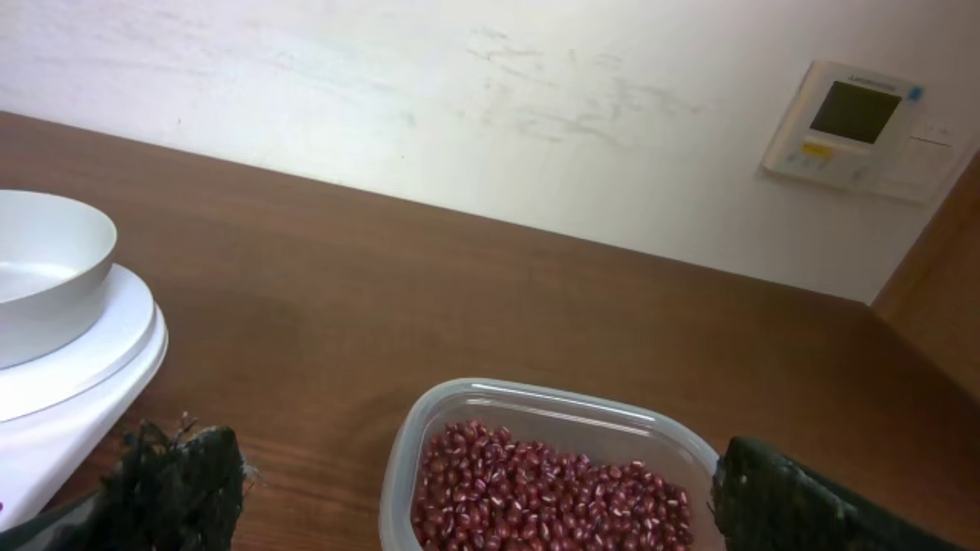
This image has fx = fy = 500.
Looking through the camera, the scale at column 69, row 391 is about 244 mm away.
To reach the bowl at column 55, row 231, the hand has to go left.
The side offset from the fingertips to the scale at column 69, row 391 works out to 207 mm left.
For the fingertips to be even with the bowl at column 55, row 231, the arm must advance 202 mm.
